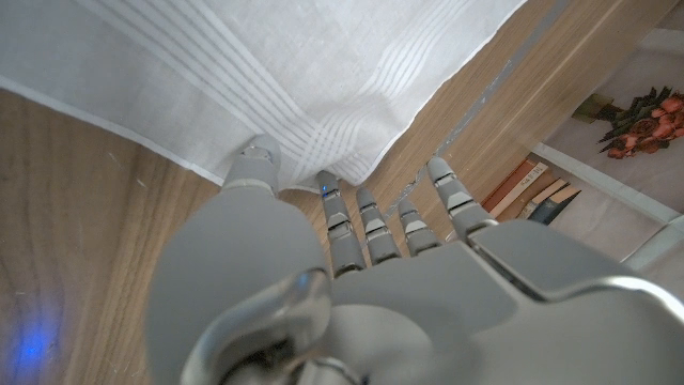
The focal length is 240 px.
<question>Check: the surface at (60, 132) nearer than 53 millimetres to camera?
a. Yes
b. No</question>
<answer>b</answer>
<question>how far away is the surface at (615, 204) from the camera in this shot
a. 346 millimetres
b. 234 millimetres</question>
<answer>a</answer>
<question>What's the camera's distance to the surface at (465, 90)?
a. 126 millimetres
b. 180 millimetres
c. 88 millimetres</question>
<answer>b</answer>
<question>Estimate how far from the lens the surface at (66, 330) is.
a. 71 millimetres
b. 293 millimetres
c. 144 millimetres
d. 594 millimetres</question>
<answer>c</answer>
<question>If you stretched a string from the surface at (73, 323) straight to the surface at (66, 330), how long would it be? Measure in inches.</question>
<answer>0.3 inches</answer>
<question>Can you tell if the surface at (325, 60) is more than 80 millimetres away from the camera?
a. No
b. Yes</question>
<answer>b</answer>
